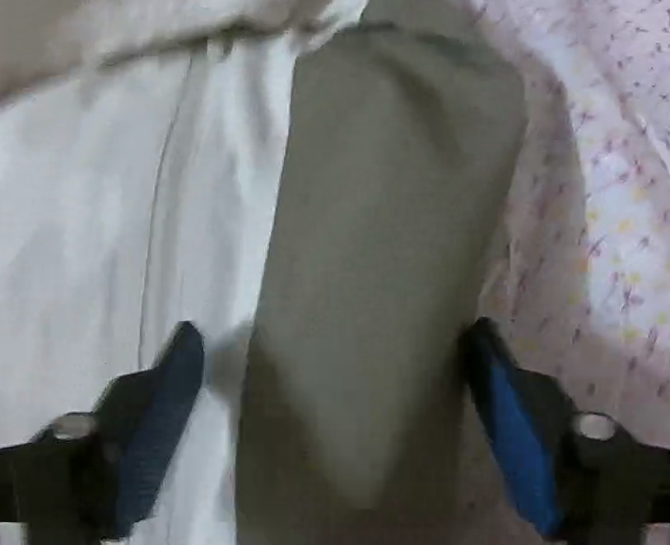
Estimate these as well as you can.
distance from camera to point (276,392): 11.1cm
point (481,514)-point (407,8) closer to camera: Point (481,514)
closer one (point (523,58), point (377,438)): Point (377,438)
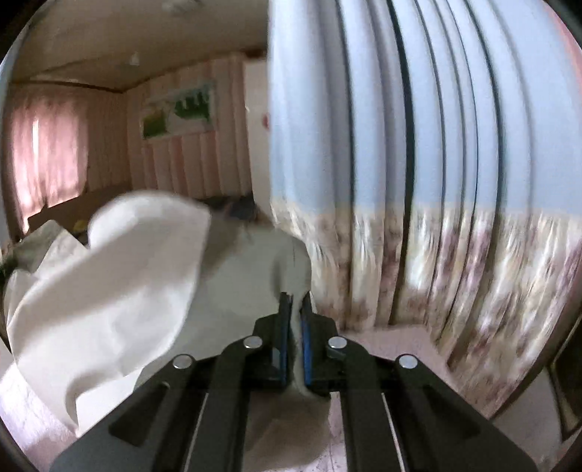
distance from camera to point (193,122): 266.7cm
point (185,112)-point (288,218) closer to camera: Point (288,218)
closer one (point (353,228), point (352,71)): Point (352,71)
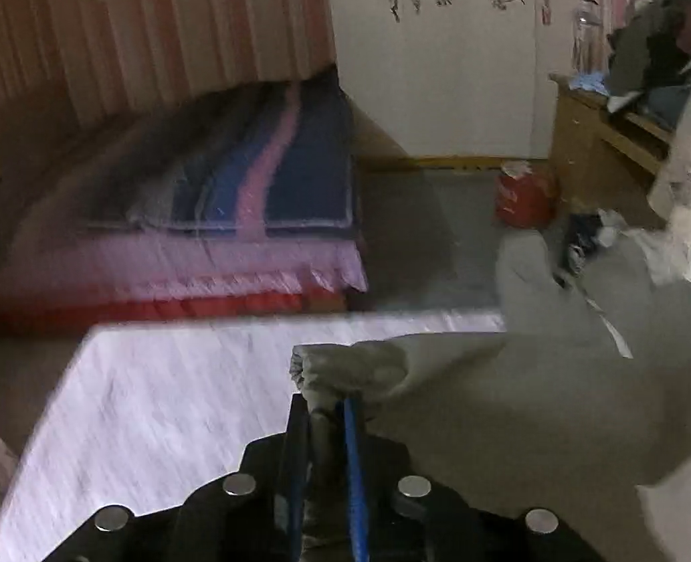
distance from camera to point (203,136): 166.3cm
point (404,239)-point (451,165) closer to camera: Point (404,239)
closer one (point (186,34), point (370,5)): Point (370,5)
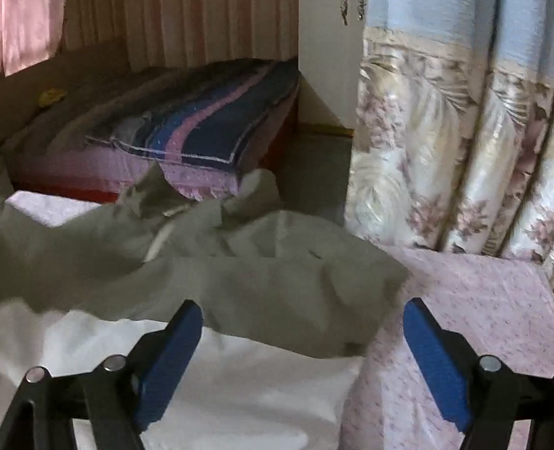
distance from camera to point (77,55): 222.5cm
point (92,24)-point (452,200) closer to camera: Point (452,200)
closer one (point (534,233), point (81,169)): Point (534,233)
